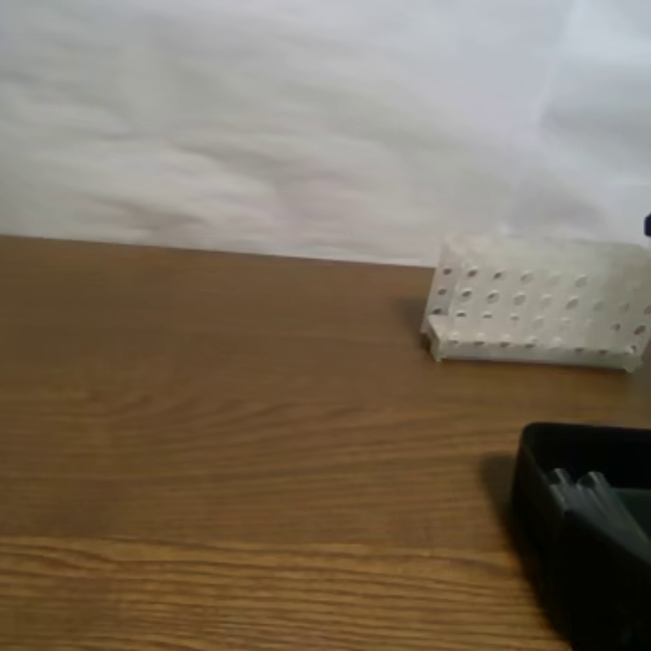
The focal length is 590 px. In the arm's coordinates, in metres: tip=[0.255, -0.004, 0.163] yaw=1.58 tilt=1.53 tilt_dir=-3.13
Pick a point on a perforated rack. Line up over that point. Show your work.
Perforated rack: pixel (545, 301)
Where the gripper would land: below the picture
Error right in the picture ~ 0.222 m
Error up in the picture ~ 0.352 m
Picture right, in the arm's axes = (cos(yaw), sin(yaw)) = (cos(1.58), sin(1.58)) = (-0.009, 1.000)
Picture up, in the arm's axes = (-sin(yaw), cos(yaw)) = (-1.000, -0.009)
Move = error right * picture right + error up * picture up = 0.222 * (-0.009, 1.000) + 0.352 * (-1.000, -0.009) = (-0.354, 0.219) m
New position = tip + move = (0.255, -0.004) + (-0.354, 0.219) = (-0.099, 0.215) m
Distance to move = sqrt((-0.354)**2 + 0.219**2) = 0.416 m
Lined up before moving (within 0.02 m)? 0.416 >= 0.02, so no
